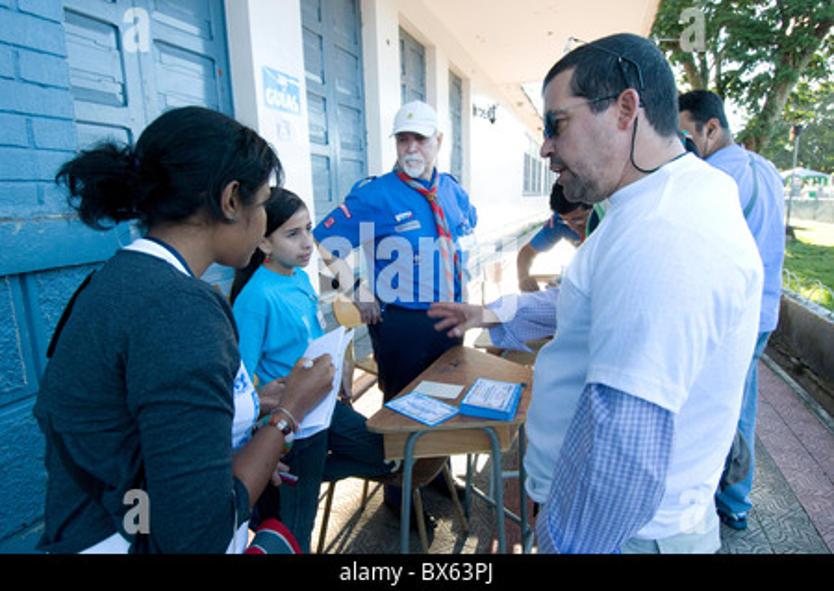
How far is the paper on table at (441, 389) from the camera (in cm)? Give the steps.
Edges: (415, 387), (461, 393)
Actual span ≈ 19.2 cm
Apparent span = √((461 - 415)² + (393 - 387)²) = 46 px
Focal length ≈ 450 px
Distance from the camera = focal length · actual span / apparent span = 450 · 19.2 / 46 = 187.8 cm
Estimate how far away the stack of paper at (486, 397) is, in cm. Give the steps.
Edges: (462, 397), (518, 406)
Actual span ≈ 21.6 cm
Apparent span = √((518 - 462)² + (406 - 397)²) = 57 px
Distance from the camera = focal length · actual span / apparent span = 450 · 21.6 / 57 = 170.5 cm
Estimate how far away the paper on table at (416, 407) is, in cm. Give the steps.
Edges: (384, 404), (457, 411)
Actual span ≈ 27.7 cm
Apparent span = √((457 - 384)² + (411 - 404)²) = 73 px
Distance from the camera = focal length · actual span / apparent span = 450 · 27.7 / 73 = 170.8 cm
